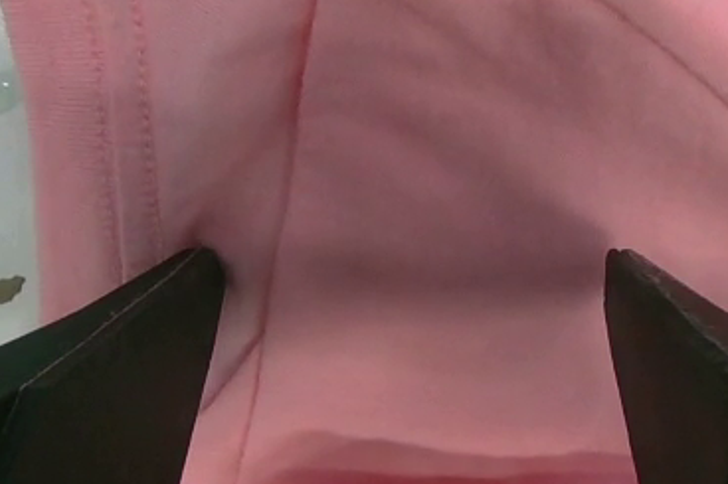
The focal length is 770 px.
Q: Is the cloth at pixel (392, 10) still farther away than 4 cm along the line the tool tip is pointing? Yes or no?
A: no
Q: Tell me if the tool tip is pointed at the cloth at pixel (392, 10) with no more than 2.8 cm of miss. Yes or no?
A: no
